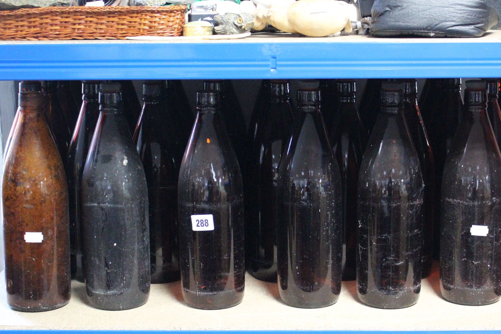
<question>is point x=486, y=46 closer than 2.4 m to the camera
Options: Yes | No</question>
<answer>Yes</answer>
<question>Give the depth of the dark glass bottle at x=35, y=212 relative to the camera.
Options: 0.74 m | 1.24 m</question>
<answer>1.24 m</answer>
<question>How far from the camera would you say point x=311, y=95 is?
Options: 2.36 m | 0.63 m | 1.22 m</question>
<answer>1.22 m</answer>
